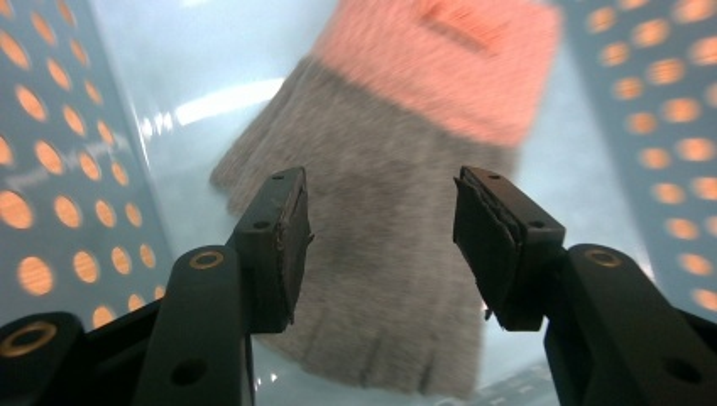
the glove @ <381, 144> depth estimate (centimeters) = 13.4
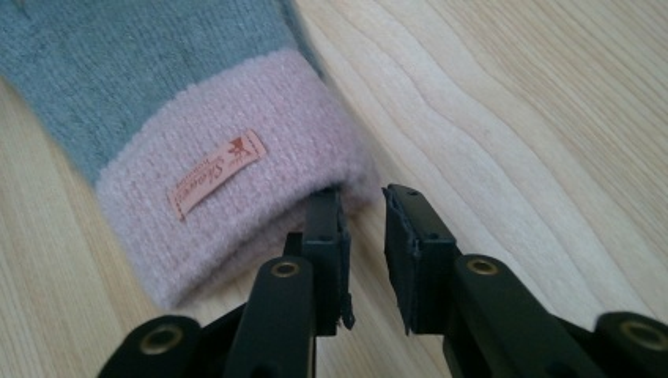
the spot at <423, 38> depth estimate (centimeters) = 14.3
